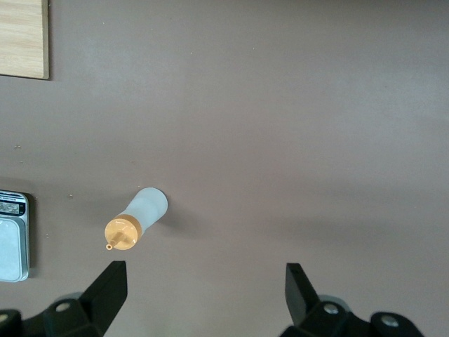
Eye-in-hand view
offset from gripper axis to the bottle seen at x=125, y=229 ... Left: 14 centimetres / down: 6 centimetres.
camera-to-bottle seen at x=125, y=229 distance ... 42 centimetres.
